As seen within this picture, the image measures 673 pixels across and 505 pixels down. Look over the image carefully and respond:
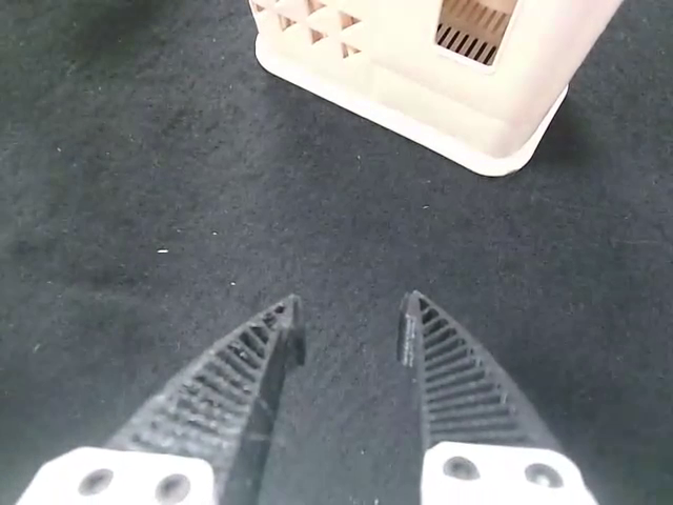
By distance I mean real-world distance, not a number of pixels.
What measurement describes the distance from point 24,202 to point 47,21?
0.332ft

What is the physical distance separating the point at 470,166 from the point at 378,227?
48 mm

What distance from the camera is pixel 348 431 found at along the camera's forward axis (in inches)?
6.95

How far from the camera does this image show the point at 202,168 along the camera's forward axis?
216 mm

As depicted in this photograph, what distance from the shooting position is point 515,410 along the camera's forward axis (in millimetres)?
90

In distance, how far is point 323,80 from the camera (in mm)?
219

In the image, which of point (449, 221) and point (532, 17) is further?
point (449, 221)

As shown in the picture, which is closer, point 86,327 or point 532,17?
point 532,17

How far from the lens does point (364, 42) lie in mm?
182

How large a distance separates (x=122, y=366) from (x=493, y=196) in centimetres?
16.7

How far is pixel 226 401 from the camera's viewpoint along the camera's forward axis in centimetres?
9.3

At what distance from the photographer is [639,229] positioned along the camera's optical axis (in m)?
0.195

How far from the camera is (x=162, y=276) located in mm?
201

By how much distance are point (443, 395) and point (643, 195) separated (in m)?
0.159

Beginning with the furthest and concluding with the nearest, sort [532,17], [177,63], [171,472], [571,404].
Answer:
1. [177,63]
2. [571,404]
3. [532,17]
4. [171,472]

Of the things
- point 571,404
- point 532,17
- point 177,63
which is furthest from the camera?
point 177,63

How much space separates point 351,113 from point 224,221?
7.7cm

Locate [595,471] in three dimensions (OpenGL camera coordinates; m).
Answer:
(0.093, -0.080, -0.168)

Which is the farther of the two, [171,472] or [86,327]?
[86,327]

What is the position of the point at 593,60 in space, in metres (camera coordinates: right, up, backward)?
(0.123, 0.086, -0.223)

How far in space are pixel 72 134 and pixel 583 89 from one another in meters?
0.238

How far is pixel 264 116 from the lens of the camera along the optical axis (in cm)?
22.3

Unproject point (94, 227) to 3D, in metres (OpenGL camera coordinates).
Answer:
(-0.104, 0.008, -0.210)
